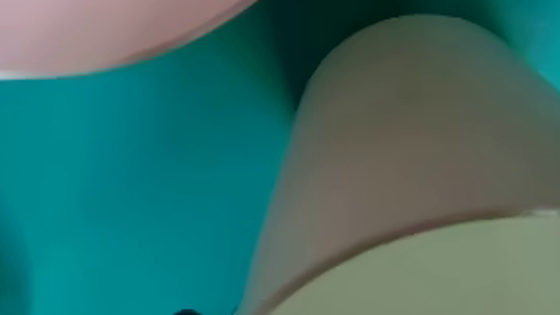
Operator: If you measured from the camera, would the spot at pixel x=516, y=92 or the spot at pixel x=65, y=207 be closer?
Robot: spot at pixel x=516, y=92
Operator: How far do you reckon the spot at pixel x=140, y=253 is from the spot at pixel x=387, y=94 in metres?
Robot: 0.110
Operator: Work out how far the spot at pixel x=140, y=253 is from the camera's viewpoint. Measure in metres.
Robot: 0.190
